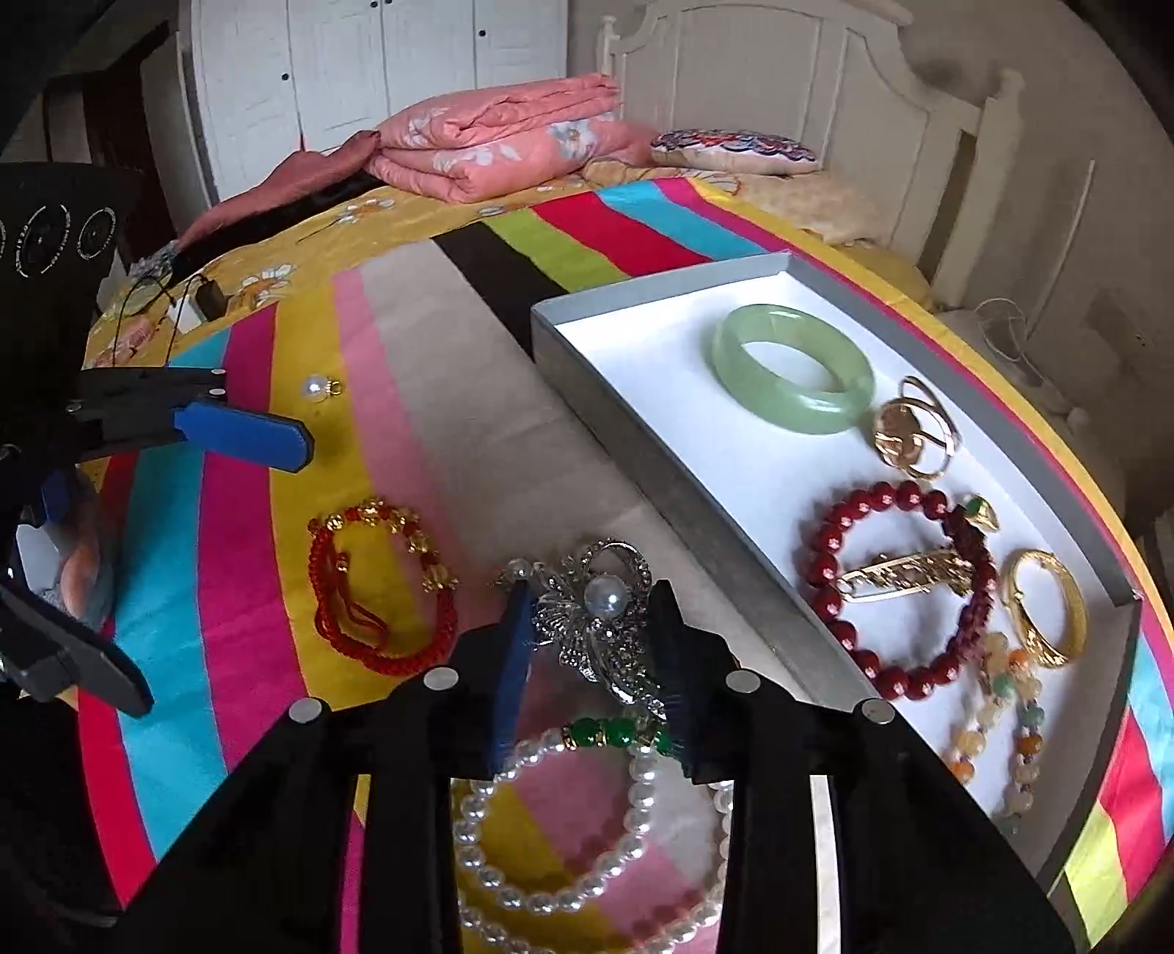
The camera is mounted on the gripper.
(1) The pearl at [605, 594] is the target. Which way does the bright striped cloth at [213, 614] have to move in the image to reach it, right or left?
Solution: right
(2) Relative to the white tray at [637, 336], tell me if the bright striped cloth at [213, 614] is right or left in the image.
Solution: left
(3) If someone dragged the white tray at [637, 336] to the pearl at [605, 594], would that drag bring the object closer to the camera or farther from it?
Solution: closer
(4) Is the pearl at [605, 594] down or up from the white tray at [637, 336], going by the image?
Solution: down
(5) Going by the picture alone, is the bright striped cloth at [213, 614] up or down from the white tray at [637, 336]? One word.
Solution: down
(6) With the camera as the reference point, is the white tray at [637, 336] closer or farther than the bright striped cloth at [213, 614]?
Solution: farther
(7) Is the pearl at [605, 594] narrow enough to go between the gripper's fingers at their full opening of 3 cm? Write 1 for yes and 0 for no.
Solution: 1
